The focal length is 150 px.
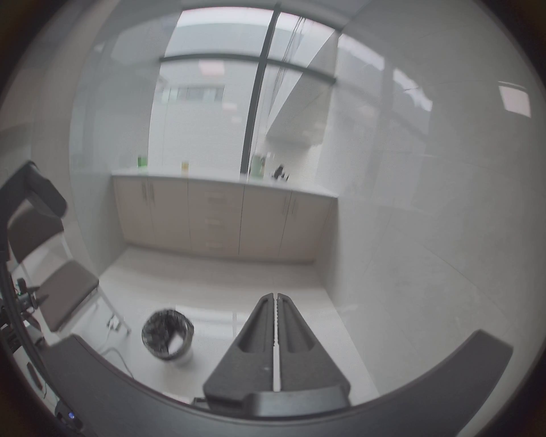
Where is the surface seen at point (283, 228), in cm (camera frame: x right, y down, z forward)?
(9.0, 8.7, 127.0)

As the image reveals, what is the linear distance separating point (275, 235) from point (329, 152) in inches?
37.32

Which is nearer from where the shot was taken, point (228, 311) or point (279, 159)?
point (228, 311)

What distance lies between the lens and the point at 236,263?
139.3 centimetres

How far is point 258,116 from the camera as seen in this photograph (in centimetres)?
129.8

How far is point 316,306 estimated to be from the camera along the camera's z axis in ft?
3.44

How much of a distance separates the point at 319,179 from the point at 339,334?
1.42 metres

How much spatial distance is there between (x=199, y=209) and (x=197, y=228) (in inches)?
6.85

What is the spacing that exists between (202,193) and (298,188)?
30.27 inches

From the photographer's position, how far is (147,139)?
47.48 inches

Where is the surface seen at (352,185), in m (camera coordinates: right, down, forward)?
(0.584, -0.244, 0.996)

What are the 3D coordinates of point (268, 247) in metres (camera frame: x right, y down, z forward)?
(-0.048, 0.260, 1.327)

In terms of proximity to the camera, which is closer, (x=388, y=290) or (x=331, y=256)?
(x=388, y=290)

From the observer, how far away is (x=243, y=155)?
1378 millimetres

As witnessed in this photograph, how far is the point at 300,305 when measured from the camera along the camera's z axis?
41.38 inches

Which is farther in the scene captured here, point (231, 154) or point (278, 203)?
point (231, 154)

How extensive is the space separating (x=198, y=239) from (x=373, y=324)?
1445mm

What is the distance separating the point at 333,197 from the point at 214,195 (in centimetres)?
96.9

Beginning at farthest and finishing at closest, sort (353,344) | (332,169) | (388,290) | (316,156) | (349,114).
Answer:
(316,156), (332,169), (349,114), (353,344), (388,290)

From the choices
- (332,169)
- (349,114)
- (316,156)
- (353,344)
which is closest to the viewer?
(353,344)

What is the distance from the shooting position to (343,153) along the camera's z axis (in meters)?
1.10

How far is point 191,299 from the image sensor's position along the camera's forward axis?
0.91m

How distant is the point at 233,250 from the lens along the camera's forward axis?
1.30 meters
